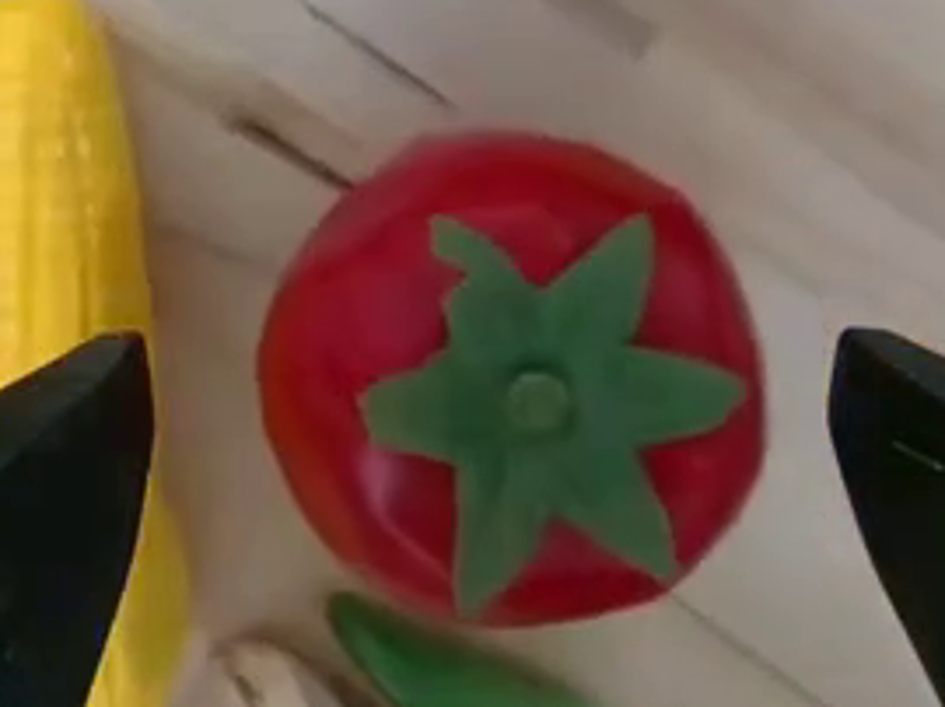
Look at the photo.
Which side of the frame, left or right, would you cut away to lose the red toy tomato at column 509, row 365 while keeping the yellow corn cob at column 36, row 274?
[1] left
[2] right
2
If I want to set a napkin beside the yellow corn cob at column 36, row 274 on the side facing the red toy tomato at column 509, row 365, which side of the yellow corn cob at column 36, row 274 is that in the image, left or right?
[1] right
[2] left
1
